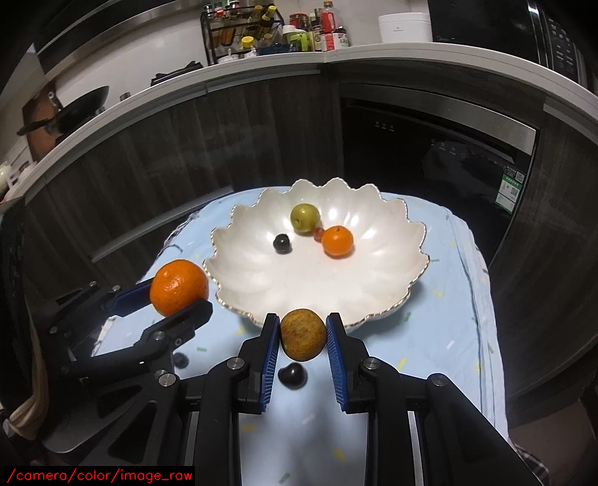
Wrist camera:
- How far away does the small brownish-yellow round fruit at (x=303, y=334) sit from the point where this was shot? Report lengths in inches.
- 4.3 in
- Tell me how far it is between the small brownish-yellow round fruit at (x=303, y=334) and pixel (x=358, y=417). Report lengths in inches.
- 5.7 in
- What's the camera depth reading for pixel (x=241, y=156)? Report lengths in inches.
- 25.2 in
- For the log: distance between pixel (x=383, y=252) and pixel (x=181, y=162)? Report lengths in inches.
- 23.3 in
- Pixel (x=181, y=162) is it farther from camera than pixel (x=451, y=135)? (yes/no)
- Yes
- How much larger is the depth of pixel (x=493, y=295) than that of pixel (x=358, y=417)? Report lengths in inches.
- 8.3 in
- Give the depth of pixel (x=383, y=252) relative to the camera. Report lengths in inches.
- 12.4 in
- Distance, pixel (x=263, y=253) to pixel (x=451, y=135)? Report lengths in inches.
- 17.3 in
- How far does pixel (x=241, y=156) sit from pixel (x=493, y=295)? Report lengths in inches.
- 30.9 in
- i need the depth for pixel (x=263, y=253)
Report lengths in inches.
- 13.9 in
